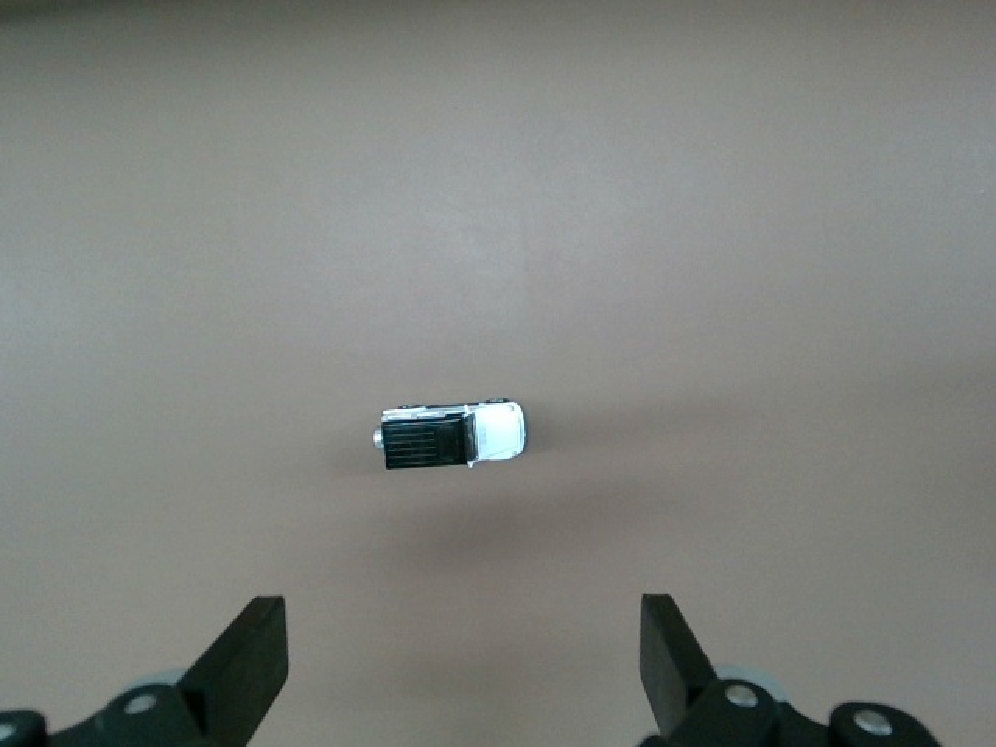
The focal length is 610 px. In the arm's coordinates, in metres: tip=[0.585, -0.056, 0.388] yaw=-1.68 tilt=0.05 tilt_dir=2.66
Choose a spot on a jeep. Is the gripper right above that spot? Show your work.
Jeep: pixel (453, 438)
Where the gripper would land: (500, 388)
Error right in the picture ≈ -0.039 m
Error up in the picture ≈ -0.033 m
Picture right, in the arm's axes = (cos(yaw), sin(yaw)) = (cos(-1.68), sin(-1.68)) = (-0.109, -0.994)
Picture up, in the arm's axes = (-sin(yaw), cos(yaw)) = (0.994, -0.109)
Move = error right · picture right + error up · picture up = -0.039 · (-0.109, -0.994) + (-0.033) · (0.994, -0.109) = (-0.029, 0.042) m
Target = tip + move = (0.585, -0.056) + (-0.029, 0.042) = (0.556, -0.014) m
Distance to move = √((-0.029)² + 0.042²) = 0.051 m
Lined up (within 0.02 m)? 0.051 ≥ 0.02, so no
